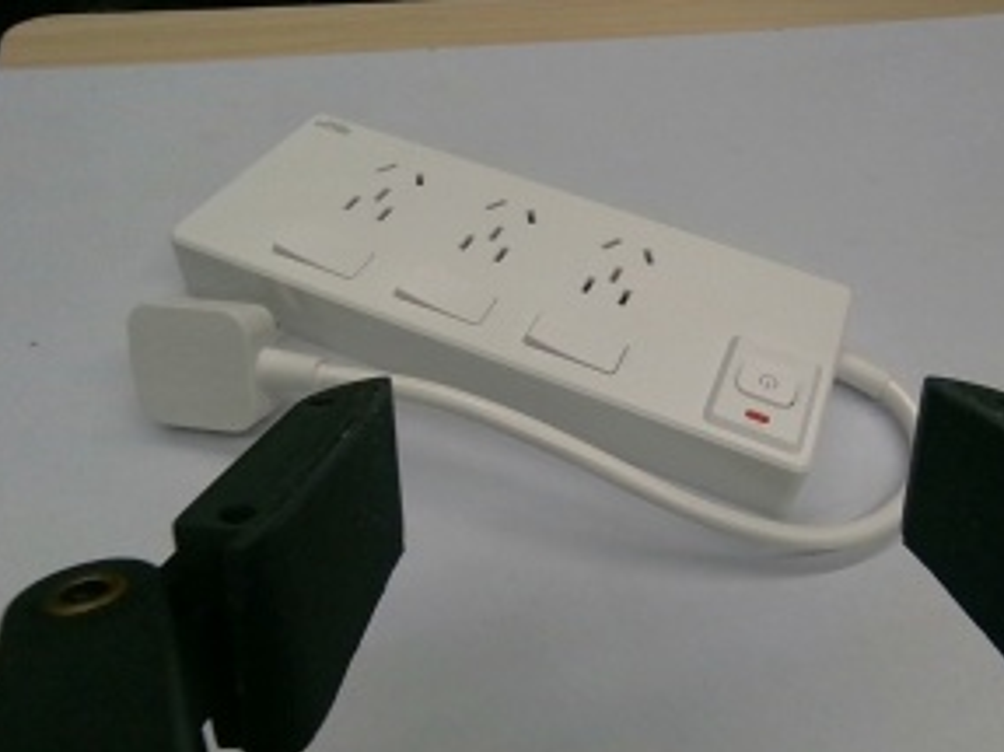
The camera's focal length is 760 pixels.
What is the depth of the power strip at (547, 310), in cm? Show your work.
Real size ≈ 21.3 cm
Edges: (213, 196), (822, 405)
Apparent size = sqrt((822 - 213)^2 + (405 - 196)^2) = 644 px
Distance from the camera = focal length * real size / apparent size = 760 * 21.3 / 644 = 25.1 cm
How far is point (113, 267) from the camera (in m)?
0.265
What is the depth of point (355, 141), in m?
0.286
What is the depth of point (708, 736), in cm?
18.9
